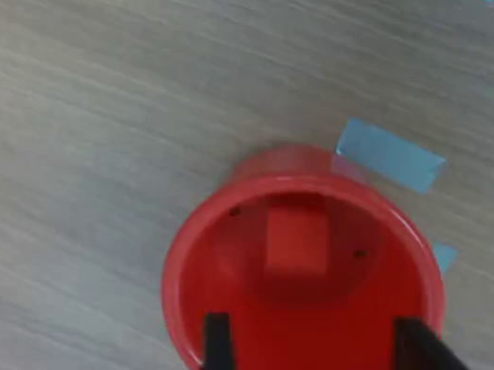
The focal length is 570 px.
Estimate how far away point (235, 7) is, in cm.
24.9
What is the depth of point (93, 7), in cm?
26.0
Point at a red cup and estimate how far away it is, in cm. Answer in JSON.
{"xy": [313, 262], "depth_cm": 23.6}
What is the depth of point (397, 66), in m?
0.24
